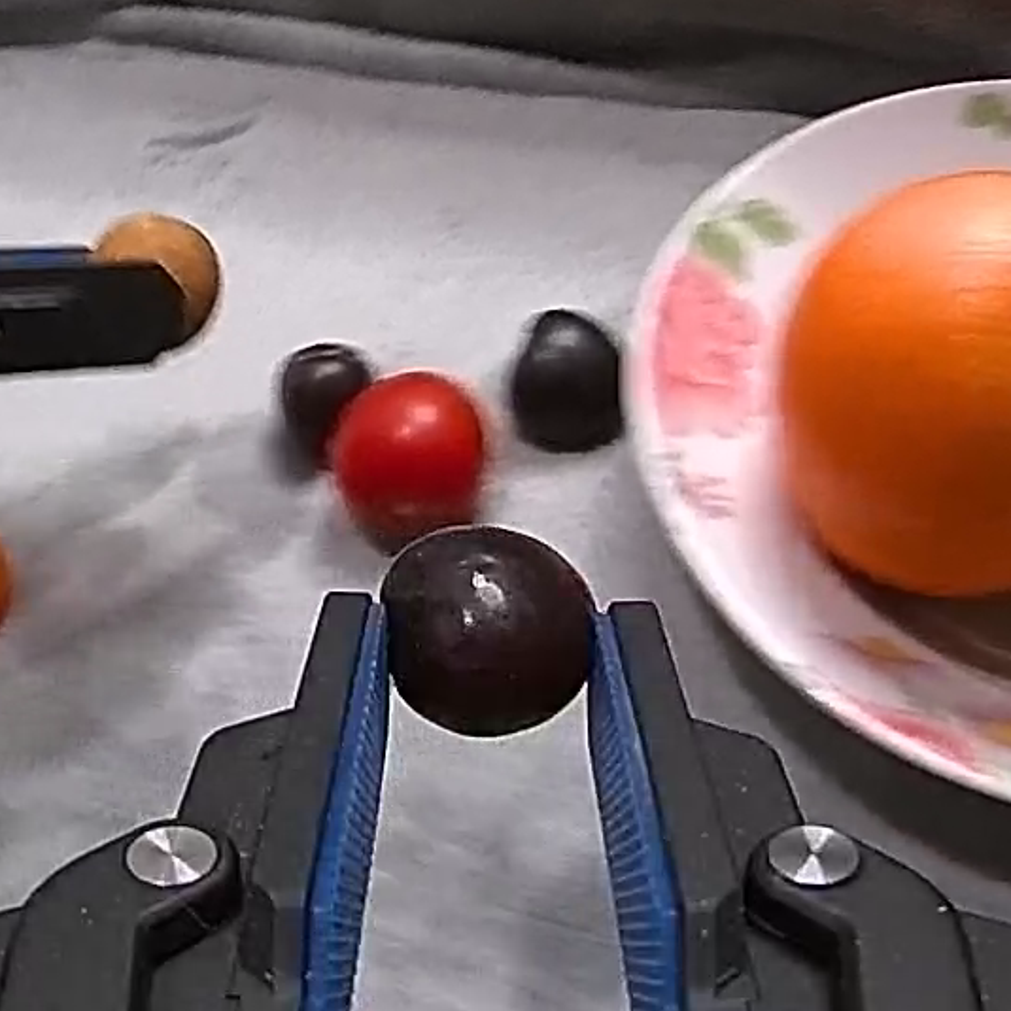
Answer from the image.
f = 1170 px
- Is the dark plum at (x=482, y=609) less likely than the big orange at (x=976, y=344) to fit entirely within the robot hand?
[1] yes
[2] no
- 2
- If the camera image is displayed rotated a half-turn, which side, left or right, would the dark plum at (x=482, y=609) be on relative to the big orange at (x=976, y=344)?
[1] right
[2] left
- 1
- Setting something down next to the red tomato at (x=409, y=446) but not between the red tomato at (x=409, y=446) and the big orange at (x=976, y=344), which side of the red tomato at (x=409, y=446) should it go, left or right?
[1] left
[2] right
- 1
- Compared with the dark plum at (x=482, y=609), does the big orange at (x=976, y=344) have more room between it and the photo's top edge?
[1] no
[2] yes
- 1
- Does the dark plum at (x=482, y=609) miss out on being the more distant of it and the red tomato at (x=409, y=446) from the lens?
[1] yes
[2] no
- 1
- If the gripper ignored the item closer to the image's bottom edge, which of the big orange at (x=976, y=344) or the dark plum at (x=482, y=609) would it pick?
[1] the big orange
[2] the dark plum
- 1
